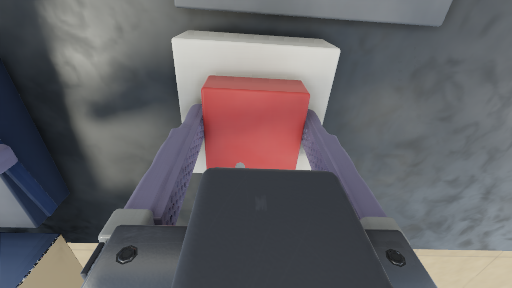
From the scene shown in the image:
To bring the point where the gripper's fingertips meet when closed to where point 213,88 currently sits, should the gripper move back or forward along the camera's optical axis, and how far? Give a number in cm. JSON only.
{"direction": "back", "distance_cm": 3.4}

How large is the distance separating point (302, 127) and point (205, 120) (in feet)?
0.20

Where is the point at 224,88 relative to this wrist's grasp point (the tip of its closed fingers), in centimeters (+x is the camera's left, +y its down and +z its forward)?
(1.7, -1.3, -3.4)

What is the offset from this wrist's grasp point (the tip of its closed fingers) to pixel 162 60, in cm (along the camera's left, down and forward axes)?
(7.7, -5.1, 2.4)

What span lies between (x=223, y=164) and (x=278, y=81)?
69 mm

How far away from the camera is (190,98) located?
163mm

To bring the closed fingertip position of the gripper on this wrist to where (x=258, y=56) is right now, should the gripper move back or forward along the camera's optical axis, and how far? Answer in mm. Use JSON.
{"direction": "back", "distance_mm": 19}

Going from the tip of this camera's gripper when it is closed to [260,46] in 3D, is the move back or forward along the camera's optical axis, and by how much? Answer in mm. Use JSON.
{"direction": "back", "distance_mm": 22}

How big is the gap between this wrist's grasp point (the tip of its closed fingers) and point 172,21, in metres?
0.10

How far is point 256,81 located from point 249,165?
0.192 ft

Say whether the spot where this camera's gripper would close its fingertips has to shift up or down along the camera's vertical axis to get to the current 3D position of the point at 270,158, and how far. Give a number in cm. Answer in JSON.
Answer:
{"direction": "down", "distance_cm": 3.0}

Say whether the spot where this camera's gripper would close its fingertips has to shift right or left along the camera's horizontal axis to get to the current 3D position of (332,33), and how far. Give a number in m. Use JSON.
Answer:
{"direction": "right", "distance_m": 0.064}

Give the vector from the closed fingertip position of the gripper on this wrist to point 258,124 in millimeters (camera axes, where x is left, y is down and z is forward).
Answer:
(-3, 8, -22)

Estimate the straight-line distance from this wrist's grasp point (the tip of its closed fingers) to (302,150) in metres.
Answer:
0.05

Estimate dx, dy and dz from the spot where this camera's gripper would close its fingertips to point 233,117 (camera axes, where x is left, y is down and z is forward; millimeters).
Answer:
(12, 3, -25)

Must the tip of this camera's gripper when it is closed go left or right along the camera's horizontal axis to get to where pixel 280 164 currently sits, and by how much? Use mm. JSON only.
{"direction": "right", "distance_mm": 20}

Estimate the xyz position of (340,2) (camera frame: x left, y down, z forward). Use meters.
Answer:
(-0.060, -0.101, 0.162)

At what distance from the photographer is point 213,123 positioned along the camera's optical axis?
14.4 centimetres

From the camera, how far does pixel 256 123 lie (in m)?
0.14

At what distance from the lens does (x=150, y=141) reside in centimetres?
23.4
